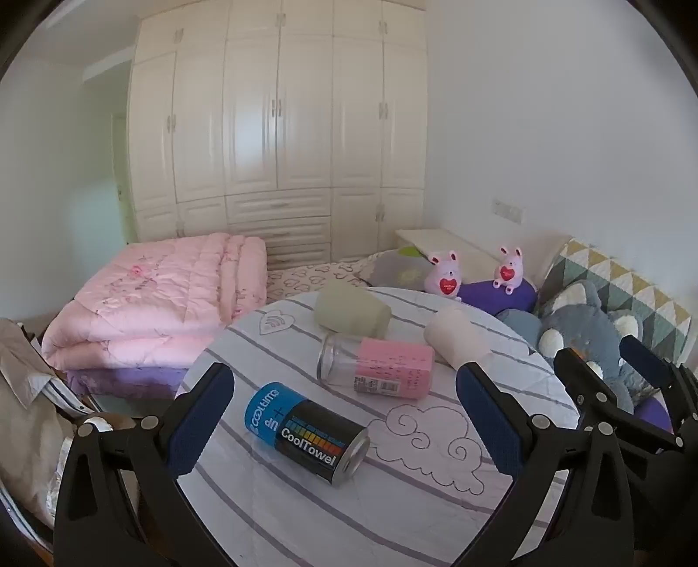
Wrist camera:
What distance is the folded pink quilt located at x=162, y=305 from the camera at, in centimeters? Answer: That's 75.5 centimeters.
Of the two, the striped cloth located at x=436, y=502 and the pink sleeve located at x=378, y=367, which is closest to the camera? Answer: Closer: the striped cloth
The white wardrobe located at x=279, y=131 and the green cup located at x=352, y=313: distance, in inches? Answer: roughly 70.2 inches
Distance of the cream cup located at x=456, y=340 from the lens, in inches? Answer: Roughly 13.2 inches.
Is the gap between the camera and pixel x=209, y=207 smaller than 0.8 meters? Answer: No
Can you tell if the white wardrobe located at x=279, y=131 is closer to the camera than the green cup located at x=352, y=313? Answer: No
